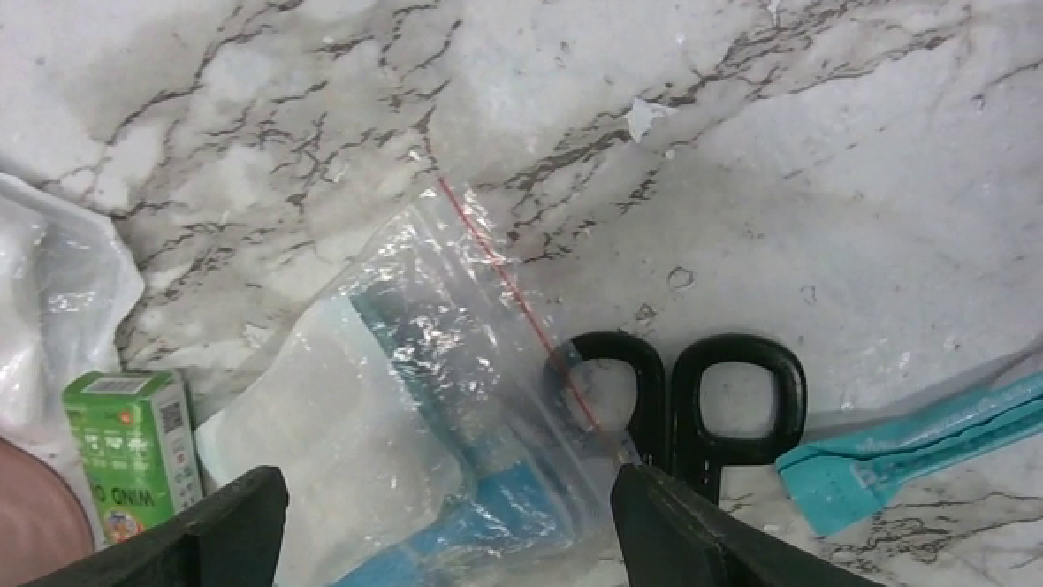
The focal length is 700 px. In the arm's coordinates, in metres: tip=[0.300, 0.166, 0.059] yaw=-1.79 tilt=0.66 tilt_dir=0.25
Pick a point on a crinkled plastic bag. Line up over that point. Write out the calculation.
Crinkled plastic bag: pixel (446, 480)
Going straight down, the gripper lands at: (486, 440)
Gap right in the picture: about -0.009 m
Gap up in the picture: about -0.010 m
Picture right, in the arm's axes = (cos(yaw), sin(yaw)) = (cos(-1.79), sin(-1.79)) = (-0.217, -0.976)
Picture up, in the arm's axes = (-sin(yaw), cos(yaw)) = (0.976, -0.217)
Move = gap right * picture right + gap up * picture up = -0.009 * (-0.217, -0.976) + (-0.010) * (0.976, -0.217) = (-0.008, 0.011) m
Target = tip + move = (0.300, 0.166) + (-0.008, 0.011) = (0.292, 0.177) m
Distance to move = sqrt((-0.008)^2 + 0.011^2) = 0.014 m
Already lined up (within 0.02 m)? 0.014 < 0.02, so yes
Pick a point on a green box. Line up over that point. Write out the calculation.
Green box: pixel (131, 425)
Going straight down, the gripper lands at: (486, 440)
Gap right in the picture: about -0.109 m
Gap up in the picture: about -0.007 m (measured parallel to the ground, though from here the point appears above the landing spot)
Picture right, in the arm's axes = (cos(yaw), sin(yaw)) = (cos(-1.79), sin(-1.79)) = (-0.217, -0.976)
Picture up, in the arm's axes = (-sin(yaw), cos(yaw)) = (0.976, -0.217)
Move = gap right * picture right + gap up * picture up = -0.109 * (-0.217, -0.976) + (-0.007) * (0.976, -0.217) = (0.017, 0.108) m
Target = tip + move = (0.300, 0.166) + (0.017, 0.108) = (0.317, 0.274) m
Distance to move = sqrt(0.017^2 + 0.108^2) = 0.109 m
Already lined up (within 0.02 m)? 0.109 >= 0.02, so no
